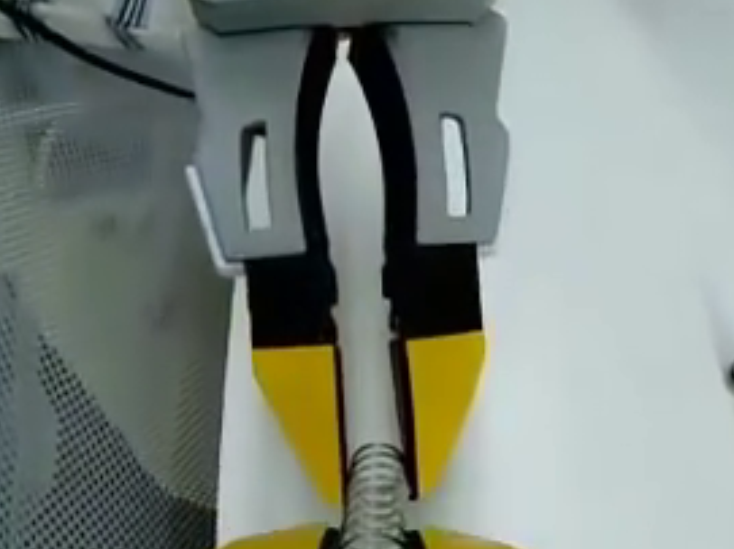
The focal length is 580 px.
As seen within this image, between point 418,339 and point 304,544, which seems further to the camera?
point 418,339

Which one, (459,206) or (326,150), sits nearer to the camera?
(459,206)

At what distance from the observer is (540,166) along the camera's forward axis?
300 millimetres

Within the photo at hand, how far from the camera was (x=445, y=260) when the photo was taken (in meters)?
0.142

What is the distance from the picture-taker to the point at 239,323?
26.6 cm

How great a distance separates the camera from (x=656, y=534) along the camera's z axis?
0.185 metres

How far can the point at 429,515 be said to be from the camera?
0.203m

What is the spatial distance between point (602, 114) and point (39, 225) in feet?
1.041

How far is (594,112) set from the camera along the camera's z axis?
0.322 m

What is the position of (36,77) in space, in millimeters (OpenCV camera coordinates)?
(-167, -101, 243)

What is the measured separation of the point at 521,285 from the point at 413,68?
147 millimetres

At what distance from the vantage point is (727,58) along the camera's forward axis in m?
0.349

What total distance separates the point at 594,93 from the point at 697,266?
0.140m

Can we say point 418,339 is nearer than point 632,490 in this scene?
Yes

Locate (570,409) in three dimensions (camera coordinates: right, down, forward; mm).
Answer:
(84, 55, 220)

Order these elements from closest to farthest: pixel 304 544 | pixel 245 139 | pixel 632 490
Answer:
pixel 304 544, pixel 245 139, pixel 632 490

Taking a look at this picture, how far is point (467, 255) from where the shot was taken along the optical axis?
0.142m

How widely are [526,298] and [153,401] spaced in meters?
0.181

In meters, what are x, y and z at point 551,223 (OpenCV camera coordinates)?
(0.092, -0.026, 0.277)

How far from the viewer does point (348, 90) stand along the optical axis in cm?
35.9

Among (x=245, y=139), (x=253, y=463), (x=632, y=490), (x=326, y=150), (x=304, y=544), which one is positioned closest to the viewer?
(x=304, y=544)

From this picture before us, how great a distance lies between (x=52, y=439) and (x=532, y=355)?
20.6 centimetres

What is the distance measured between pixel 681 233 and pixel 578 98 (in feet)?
0.380
